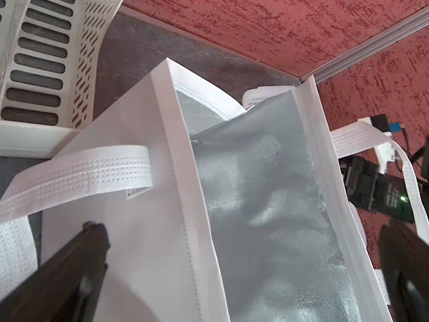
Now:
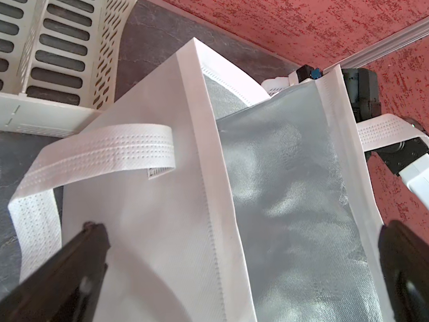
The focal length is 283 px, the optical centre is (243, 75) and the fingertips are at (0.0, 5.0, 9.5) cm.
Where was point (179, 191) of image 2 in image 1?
[156, 209]
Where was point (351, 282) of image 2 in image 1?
[332, 286]
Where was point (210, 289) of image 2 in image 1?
[189, 305]
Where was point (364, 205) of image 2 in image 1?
[340, 211]
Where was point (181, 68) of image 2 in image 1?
[155, 88]
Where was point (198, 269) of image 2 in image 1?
[176, 286]
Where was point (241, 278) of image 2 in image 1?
[218, 292]
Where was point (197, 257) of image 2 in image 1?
[176, 274]
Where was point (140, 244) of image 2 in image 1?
[120, 265]
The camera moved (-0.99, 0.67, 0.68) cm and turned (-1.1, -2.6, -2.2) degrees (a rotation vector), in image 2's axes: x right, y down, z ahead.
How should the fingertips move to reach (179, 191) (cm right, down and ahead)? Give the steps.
Same point in image 1: (156, 209)
Lens distortion: small
Corrected for the turn = (156, 209) rotated by (1.1, 2.6, 2.2) degrees = (166, 198)
Shift in x = 166 - 179 = -13 px
Pixels from centre = 166 - 243 = -77 px
Depth = (focal length * move right - pixels from centre * move ahead) / shift = (283 * (-0.99) - (-77) * 0.68) / (-13) = (-280.17 - (-52.36)) / (-13) = -227.81 / (-13) = 17.5 cm
Right of the camera ≈ -4.0 cm
Down from the camera ≈ 6.7 cm
Offset = (right, down, depth) - fingertips = (-4.0, 6.7, 17.5) - (0.0, 5.0, 9.5) = (-4.0, 1.7, 8.0) cm
Would the fingertips close on that exact spot? no
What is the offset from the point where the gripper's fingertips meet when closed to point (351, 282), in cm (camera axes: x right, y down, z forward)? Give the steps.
Same point in image 1: (332, 286)
Lens distortion: small
Corrected for the turn = (332, 286) rotated by (1.1, 2.6, 2.2) degrees = (337, 284)
Shift in x = 337 - 351 = -14 px
Pixels from centre = 337 - 243 = 94 px
Depth = (focal length * move right - pixels from centre * move ahead) / shift = (283 * (-0.99) - 94 * 0.68) / (-14) = (-280.17 - 63.92) / (-14) = -344.09 / (-14) = 24.6 cm
Right of the camera ≈ 9.4 cm
Down from the camera ≈ 16.9 cm
Offset = (right, down, depth) - fingertips = (9.4, 16.9, 24.6) - (0.0, 5.0, 9.5) = (9.4, 11.9, 15.1) cm
Would the fingertips close on that exact spot? no
